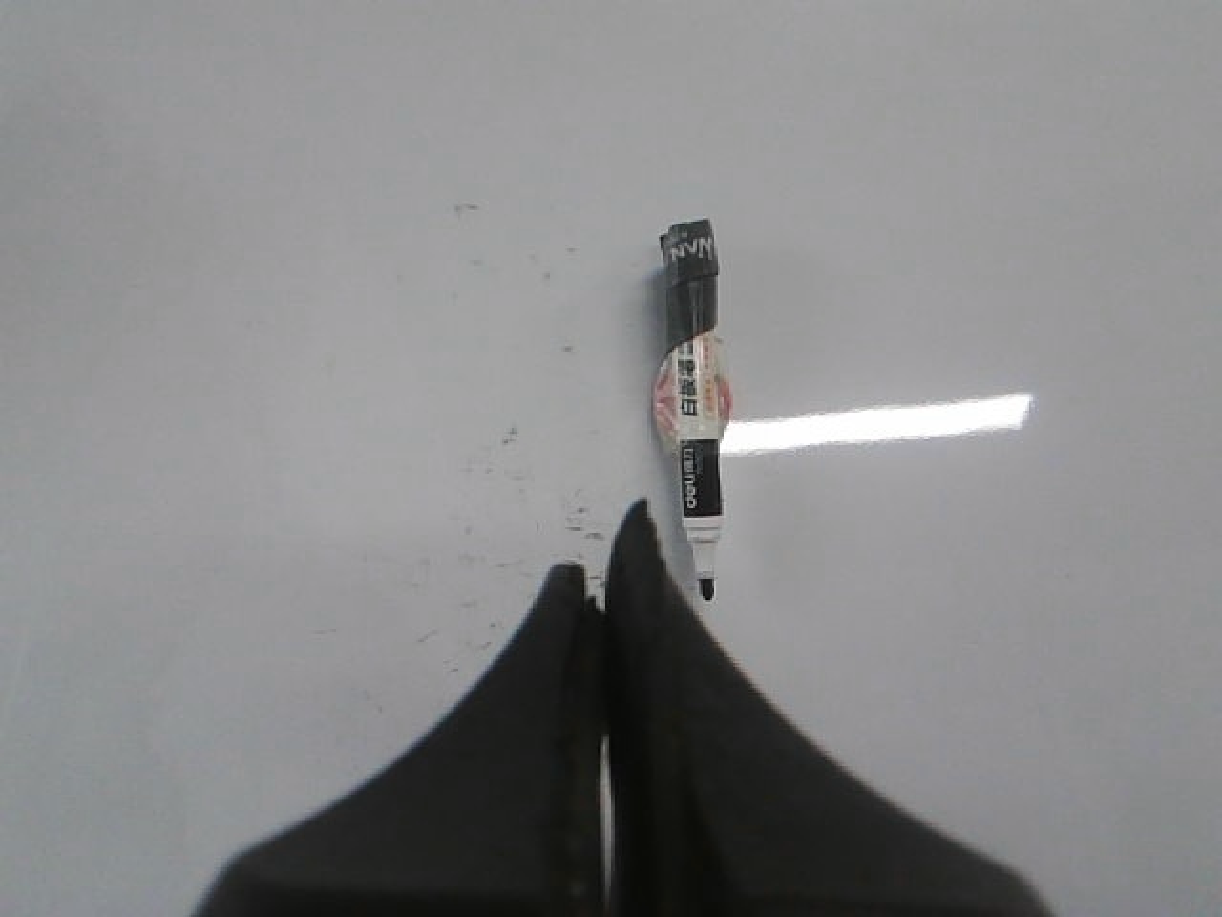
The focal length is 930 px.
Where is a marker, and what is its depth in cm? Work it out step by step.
Position in the image: (690, 392)
Edge pixels: (693, 222), (693, 549)
Span in the image = 549 - 222 = 327 px
Real span ≈ 11.7 cm
Depth = focal length · real span / span in the image = 930 · 11.7 / 327 = 33.3 cm
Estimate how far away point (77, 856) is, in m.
0.356
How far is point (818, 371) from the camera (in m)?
0.357
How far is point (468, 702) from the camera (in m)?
0.087
